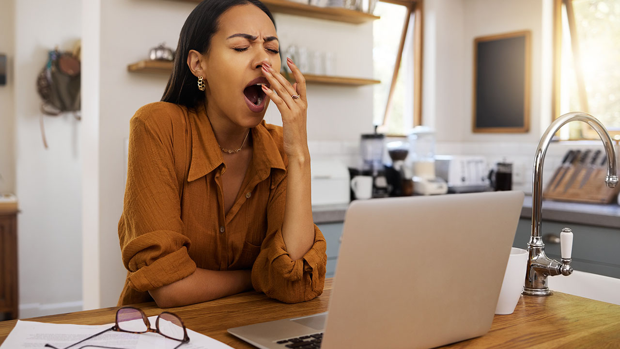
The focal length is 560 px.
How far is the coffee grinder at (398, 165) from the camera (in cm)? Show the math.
Opposite edges: (395, 140), (401, 196)
Physical size parallel to the image plane ≈ 35.3 cm
Size in the image = √((401 - 395)² + (196 - 140)²) = 56 px
Depth = focal length · physical size / size in the image = 560 · 35.3 / 56 = 353.0 cm
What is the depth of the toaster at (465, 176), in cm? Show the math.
Opposite edges: (435, 172), (488, 172)
Physical size parallel to the image plane ≈ 34.6 cm
Size in the image = 488 - 435 = 53 px
Depth = focal length · physical size / size in the image = 560 · 34.6 / 53 = 365.6 cm
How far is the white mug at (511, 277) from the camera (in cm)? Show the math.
Opposite edges: (521, 248), (505, 314)
Physical size parallel to the image plane ≈ 13.3 cm
Size in the image = √((521 - 505)² + (314 - 248)²) = 68 px
Depth = focal length · physical size / size in the image = 560 · 13.3 / 68 = 109.5 cm
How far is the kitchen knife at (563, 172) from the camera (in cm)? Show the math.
Opposite edges: (579, 150), (552, 190)
Physical size parallel to the image plane ≈ 29.7 cm
Size in the image = √((579 - 552)² + (190 - 150)²) = 48 px
Depth = focal length · physical size / size in the image = 560 · 29.7 / 48 = 346.5 cm
